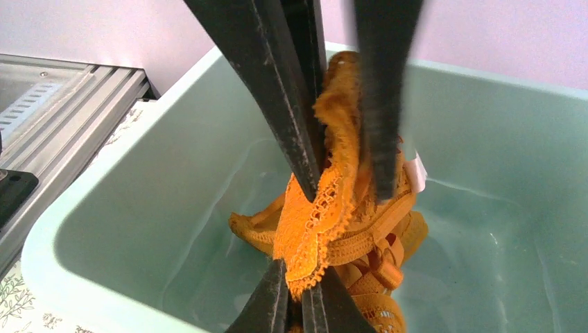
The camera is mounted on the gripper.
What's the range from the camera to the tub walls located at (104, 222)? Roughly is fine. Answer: Its depth is about 14 cm.
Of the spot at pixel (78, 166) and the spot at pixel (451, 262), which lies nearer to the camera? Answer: Pretty sure it's the spot at pixel (451, 262).
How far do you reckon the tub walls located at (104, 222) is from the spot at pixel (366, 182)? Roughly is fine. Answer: Approximately 13 cm.
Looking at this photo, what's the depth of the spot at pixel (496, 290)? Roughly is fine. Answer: I'd estimate 25 cm.
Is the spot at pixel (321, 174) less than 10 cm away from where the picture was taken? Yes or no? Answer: Yes
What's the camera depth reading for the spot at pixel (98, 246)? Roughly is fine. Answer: The spot at pixel (98, 246) sits about 14 cm away.
